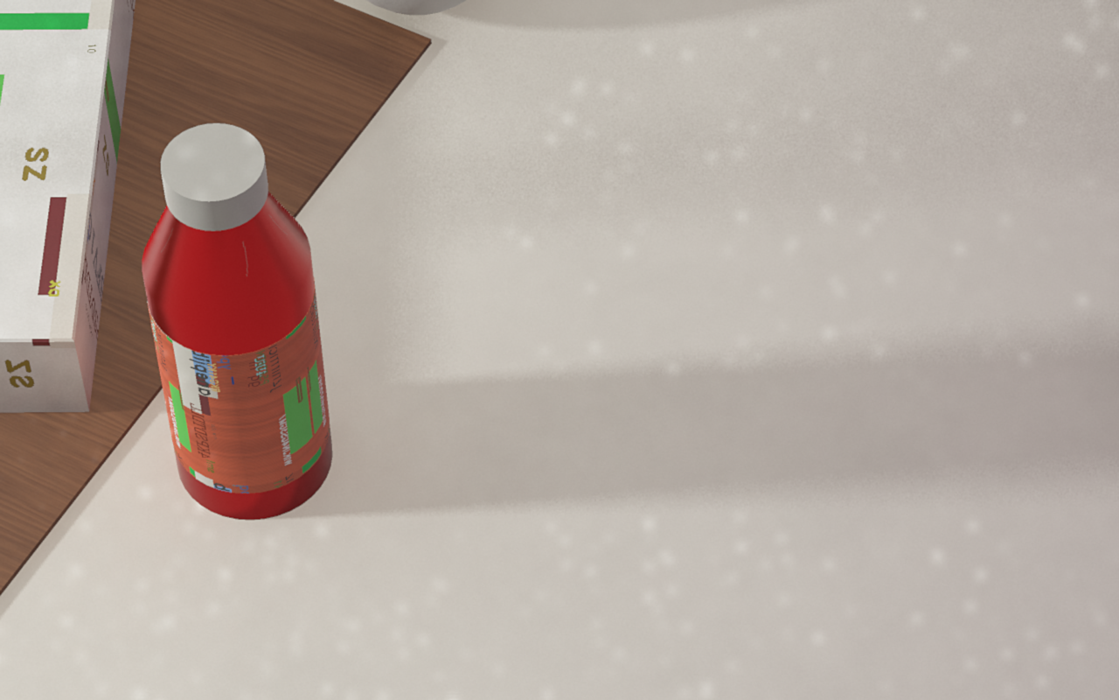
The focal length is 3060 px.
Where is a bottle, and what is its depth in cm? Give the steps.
Location: (236, 330)
Endpoints: (153, 335), (316, 308)
Apparent size = sqrt((316 - 153)^2 + (335 - 308)^2) = 165 px
True size ≈ 5.0 cm
Depth = focal length * true size / apparent size = 3060 * 5.0 / 165 = 92.7 cm
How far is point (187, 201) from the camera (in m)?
0.875
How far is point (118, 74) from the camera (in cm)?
107.5
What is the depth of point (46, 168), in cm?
101.8
